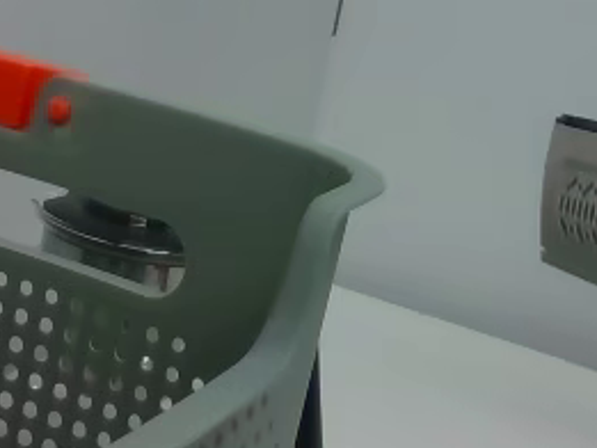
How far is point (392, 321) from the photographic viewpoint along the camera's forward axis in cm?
89.4

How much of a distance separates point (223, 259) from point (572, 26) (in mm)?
514

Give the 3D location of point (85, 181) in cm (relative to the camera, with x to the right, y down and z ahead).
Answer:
(-6.9, -1.4, 45.2)

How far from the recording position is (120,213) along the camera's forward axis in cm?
58.6

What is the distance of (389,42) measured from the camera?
0.927 metres

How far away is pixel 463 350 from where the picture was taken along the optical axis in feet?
2.842

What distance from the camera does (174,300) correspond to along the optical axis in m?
0.445

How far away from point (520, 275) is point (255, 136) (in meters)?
0.532

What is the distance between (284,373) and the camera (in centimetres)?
33.7

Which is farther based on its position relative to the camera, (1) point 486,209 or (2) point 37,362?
(1) point 486,209

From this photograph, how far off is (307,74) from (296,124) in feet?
0.113

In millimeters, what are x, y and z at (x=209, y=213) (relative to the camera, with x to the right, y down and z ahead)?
(-28, -3, 435)

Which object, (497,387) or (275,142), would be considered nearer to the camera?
(275,142)

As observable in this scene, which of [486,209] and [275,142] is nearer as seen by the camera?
[275,142]

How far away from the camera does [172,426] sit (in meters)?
0.289

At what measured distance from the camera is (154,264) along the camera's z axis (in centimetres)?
55.8

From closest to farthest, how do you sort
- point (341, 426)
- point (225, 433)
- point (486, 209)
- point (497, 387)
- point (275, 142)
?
point (225, 433)
point (275, 142)
point (341, 426)
point (497, 387)
point (486, 209)

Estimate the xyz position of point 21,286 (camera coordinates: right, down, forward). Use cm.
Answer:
(-9.3, 2.1, 46.8)

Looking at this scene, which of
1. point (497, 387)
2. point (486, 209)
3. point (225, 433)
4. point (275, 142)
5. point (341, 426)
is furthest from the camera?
point (486, 209)

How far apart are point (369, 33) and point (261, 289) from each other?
52.6 cm

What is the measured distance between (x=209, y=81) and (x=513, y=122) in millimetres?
223

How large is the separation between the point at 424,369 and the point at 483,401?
4.6cm

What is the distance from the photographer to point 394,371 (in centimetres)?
80.4
